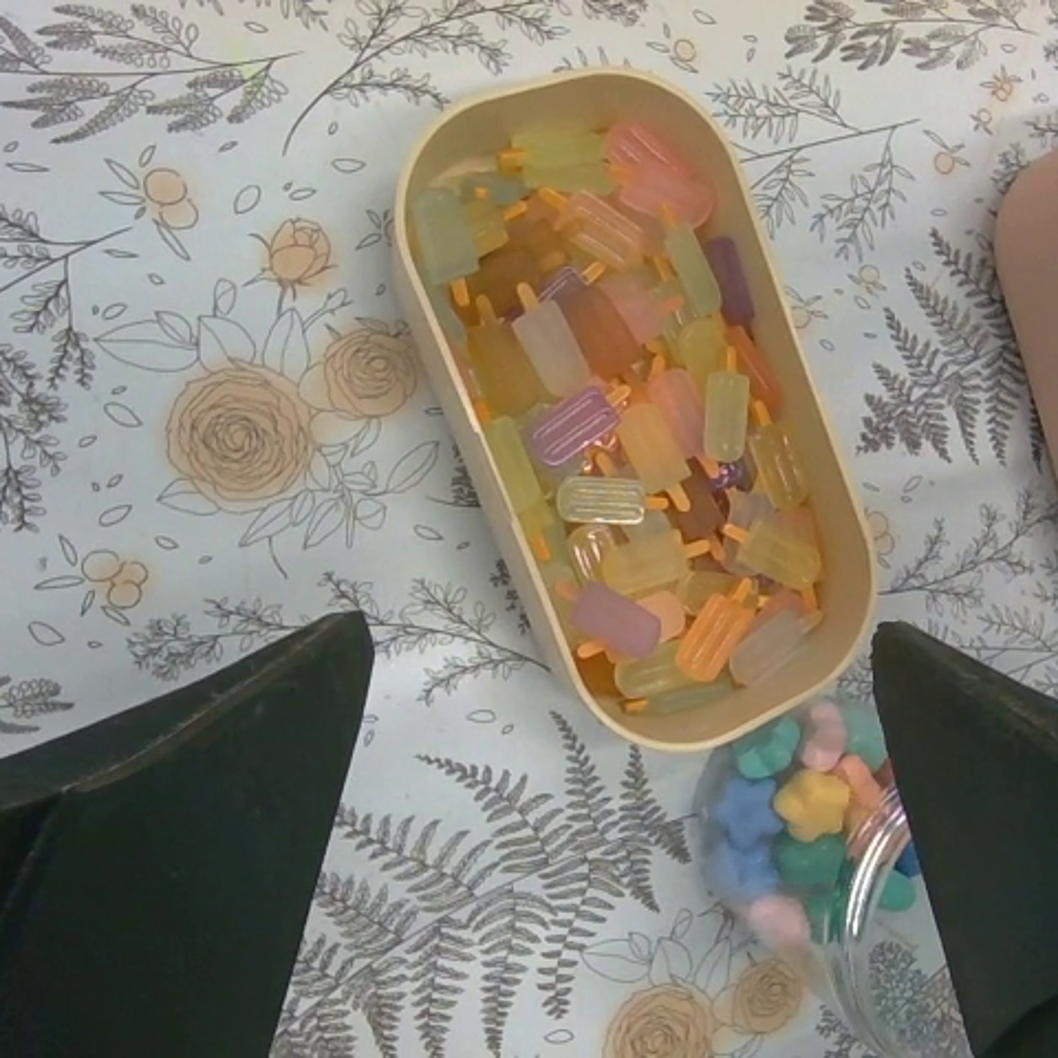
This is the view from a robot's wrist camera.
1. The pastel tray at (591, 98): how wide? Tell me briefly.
I'd estimate 104 mm.
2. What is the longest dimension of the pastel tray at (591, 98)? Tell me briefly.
190 mm or so.
